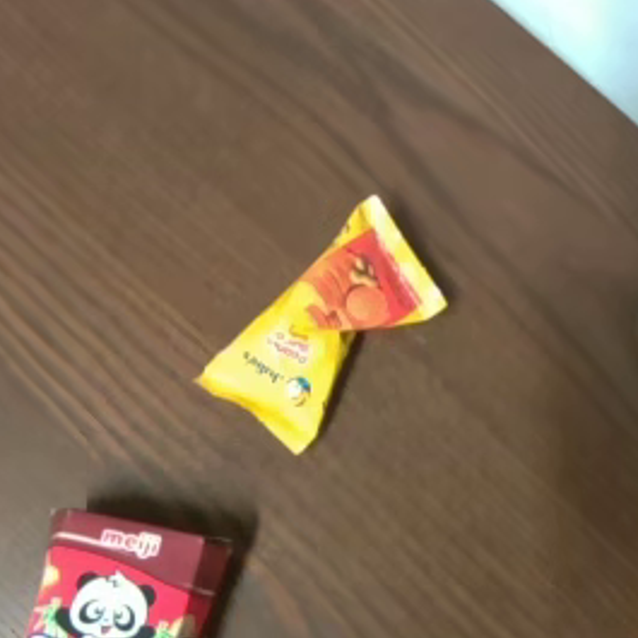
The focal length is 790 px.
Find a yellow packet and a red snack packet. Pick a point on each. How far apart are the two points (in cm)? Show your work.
Yellow packet: pixel (364, 290), depth ≈ 38.1 cm
Red snack packet: pixel (131, 571), depth ≈ 32.0 cm
Difference in the image plane ≈ 15.5 cm
Depth difference = 38.1 - 32.0 = 6.1 cm
Distance = sqrt(difference in the image plane^2 + depth difference^2) = sqrt(15.5^2 + 6.1^2) = 16.7 cm
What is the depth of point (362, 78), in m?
0.447
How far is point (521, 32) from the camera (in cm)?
47.5
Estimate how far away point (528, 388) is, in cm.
42.1
